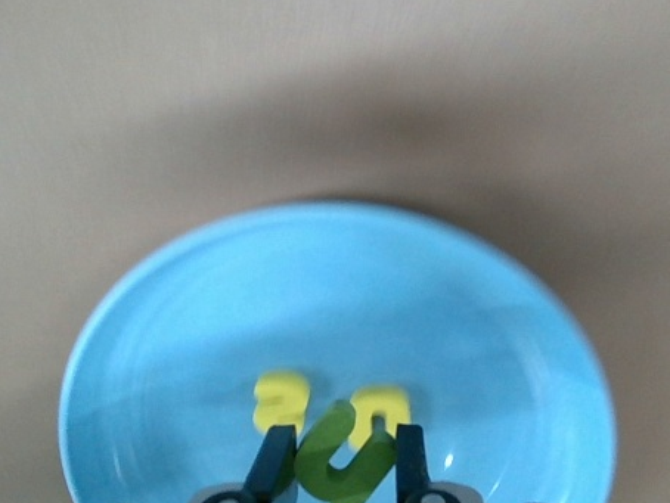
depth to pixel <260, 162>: 0.197 m
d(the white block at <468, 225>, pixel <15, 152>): White block not found
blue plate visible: Yes
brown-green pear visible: No
